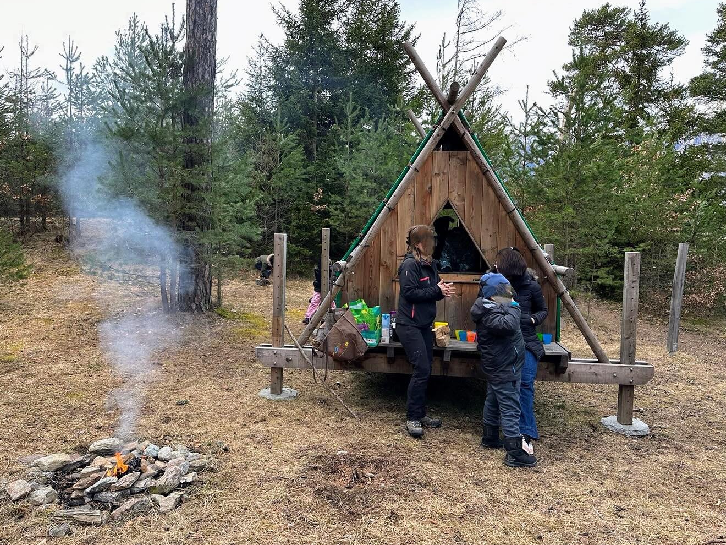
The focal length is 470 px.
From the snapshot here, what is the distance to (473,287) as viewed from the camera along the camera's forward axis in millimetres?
5307

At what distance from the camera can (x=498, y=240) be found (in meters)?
5.22

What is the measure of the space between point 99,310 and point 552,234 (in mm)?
9368

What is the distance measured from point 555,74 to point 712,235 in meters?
5.80

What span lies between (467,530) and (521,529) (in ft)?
1.14

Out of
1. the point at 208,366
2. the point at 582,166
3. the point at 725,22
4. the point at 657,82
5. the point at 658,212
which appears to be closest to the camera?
the point at 208,366

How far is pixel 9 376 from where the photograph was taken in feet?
18.0

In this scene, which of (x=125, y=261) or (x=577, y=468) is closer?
(x=577, y=468)

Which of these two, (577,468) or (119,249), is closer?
(577,468)

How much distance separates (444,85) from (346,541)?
14055 millimetres

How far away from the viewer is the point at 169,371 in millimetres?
6053

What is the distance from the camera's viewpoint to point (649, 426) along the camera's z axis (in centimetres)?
511

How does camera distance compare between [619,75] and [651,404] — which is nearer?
[651,404]

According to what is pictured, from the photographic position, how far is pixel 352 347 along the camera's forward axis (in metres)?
4.56

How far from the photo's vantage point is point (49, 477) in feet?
10.6

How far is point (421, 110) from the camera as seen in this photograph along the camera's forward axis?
538 inches

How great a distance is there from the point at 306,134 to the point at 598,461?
15500mm

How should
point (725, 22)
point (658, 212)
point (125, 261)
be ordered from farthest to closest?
point (725, 22)
point (658, 212)
point (125, 261)

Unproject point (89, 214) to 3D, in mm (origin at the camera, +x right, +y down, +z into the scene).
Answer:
(-8398, -1767, 14296)

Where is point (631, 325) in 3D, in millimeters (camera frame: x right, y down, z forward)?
(2698, 526, 4827)

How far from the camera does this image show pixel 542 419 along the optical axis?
5.19 m

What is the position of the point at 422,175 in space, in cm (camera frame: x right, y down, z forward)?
(66, -108, 525)

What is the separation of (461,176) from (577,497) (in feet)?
10.7
